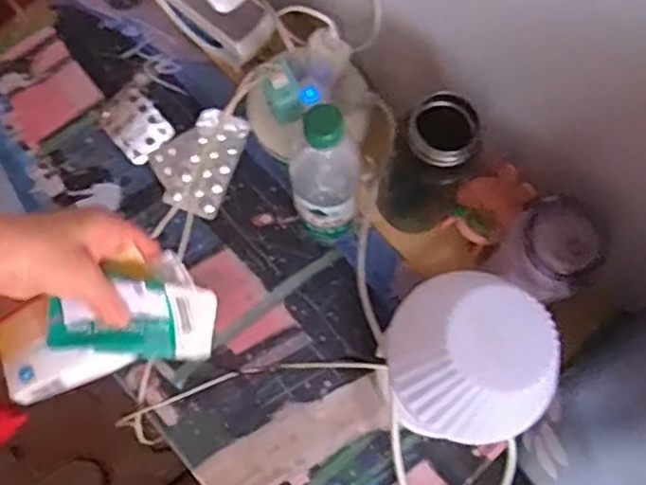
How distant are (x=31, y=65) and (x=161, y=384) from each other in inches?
15.53

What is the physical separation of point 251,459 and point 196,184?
291mm

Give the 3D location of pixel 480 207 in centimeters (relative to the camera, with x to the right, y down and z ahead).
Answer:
(16.0, -3.5, 69.7)

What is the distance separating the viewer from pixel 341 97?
2.330 feet

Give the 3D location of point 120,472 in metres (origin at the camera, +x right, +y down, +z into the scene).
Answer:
(-0.345, 0.392, 1.175)

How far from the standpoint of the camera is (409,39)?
66.8 cm

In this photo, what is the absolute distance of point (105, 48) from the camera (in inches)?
31.83

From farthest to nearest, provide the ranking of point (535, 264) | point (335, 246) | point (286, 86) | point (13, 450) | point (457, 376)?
point (13, 450)
point (335, 246)
point (286, 86)
point (535, 264)
point (457, 376)

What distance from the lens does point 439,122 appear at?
62.3 centimetres

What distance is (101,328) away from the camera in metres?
0.511

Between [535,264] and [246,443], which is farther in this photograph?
[246,443]

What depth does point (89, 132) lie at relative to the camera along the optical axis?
2.488ft

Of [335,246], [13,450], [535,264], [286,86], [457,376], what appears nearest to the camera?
[457,376]

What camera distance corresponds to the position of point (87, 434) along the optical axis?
1.189 meters

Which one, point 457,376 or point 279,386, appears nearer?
point 457,376

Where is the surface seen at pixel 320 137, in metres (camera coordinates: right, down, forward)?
(-0.002, -0.080, 0.523)

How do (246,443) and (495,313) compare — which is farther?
(246,443)

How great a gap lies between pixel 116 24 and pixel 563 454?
2.172ft

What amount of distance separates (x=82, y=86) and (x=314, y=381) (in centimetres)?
42.3

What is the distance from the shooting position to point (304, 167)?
622 millimetres

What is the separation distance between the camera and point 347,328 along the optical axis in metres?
0.705

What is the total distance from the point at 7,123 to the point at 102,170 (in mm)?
121

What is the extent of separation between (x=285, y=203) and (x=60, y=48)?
320mm
